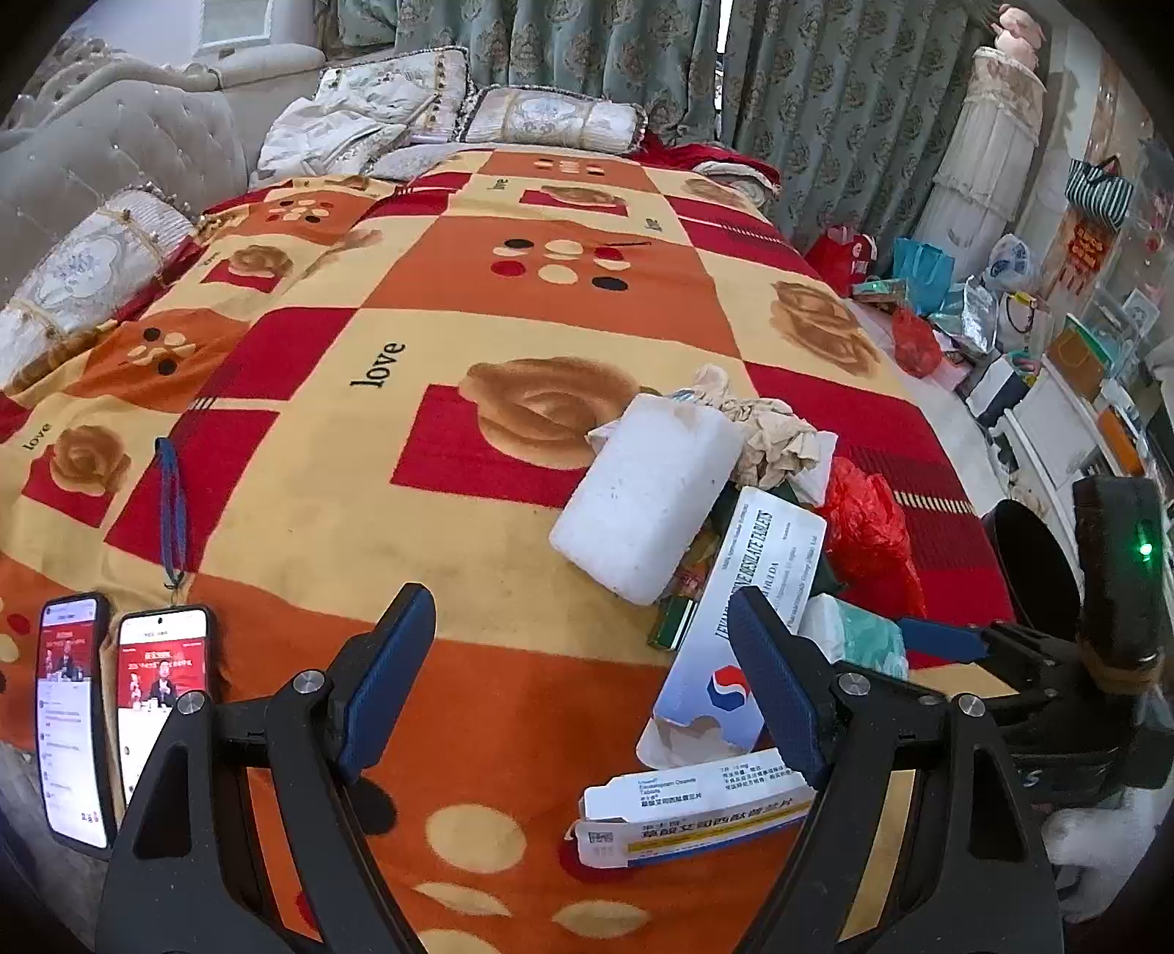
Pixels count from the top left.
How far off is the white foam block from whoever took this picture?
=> 18.5 centimetres
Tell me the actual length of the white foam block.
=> 8.8 centimetres
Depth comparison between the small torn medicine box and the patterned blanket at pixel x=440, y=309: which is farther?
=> the patterned blanket
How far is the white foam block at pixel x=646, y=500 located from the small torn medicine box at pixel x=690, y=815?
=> 12.4 centimetres
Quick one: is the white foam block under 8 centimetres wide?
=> yes
